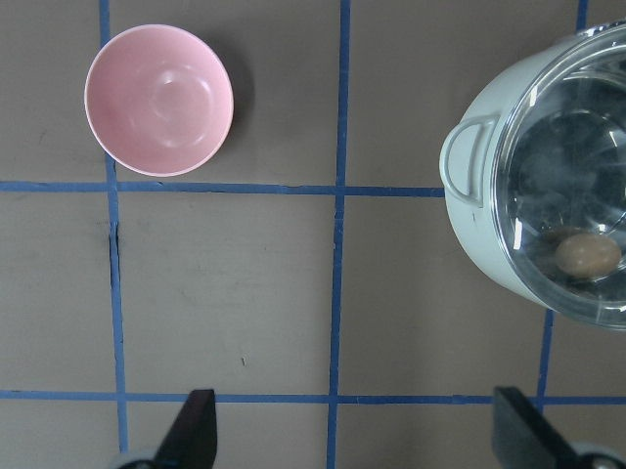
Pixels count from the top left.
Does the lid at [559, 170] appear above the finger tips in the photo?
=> yes
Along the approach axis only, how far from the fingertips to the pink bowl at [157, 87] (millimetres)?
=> about 313 mm
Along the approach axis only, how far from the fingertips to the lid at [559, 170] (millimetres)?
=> about 297 mm
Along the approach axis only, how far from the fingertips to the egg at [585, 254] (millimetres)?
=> about 264 mm
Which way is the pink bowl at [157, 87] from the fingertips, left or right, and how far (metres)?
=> 0.171 m left
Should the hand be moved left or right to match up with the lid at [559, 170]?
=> right
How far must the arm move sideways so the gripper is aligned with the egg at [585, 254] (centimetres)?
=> 24.0 cm right
